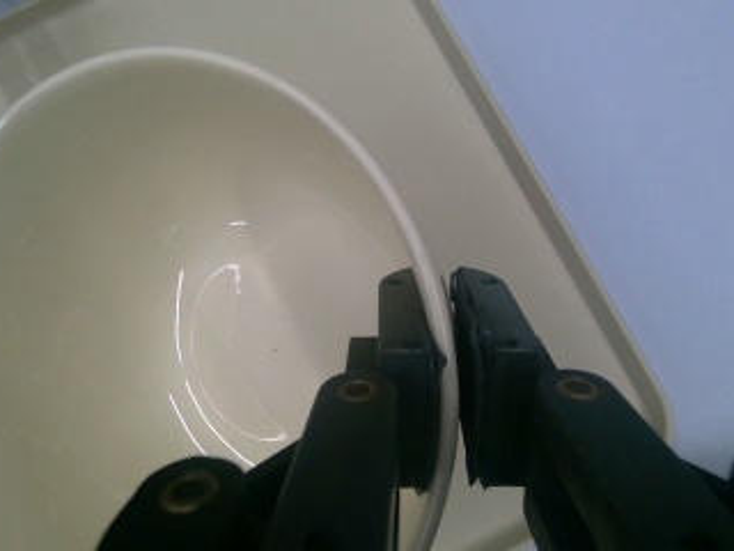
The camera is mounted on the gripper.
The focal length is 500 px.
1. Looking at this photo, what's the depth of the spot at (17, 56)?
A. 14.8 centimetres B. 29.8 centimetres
B. 29.8 centimetres
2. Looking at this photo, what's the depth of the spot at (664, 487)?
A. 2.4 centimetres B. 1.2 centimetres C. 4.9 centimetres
C. 4.9 centimetres
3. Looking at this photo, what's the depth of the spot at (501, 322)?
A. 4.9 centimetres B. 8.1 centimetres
B. 8.1 centimetres
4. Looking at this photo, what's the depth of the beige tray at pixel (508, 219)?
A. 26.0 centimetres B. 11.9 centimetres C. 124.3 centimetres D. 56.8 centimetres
A. 26.0 centimetres
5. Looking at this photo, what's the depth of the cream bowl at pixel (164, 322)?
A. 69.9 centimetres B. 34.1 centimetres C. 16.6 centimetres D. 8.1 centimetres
C. 16.6 centimetres
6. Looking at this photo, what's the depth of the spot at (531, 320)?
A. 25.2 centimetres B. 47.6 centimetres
A. 25.2 centimetres
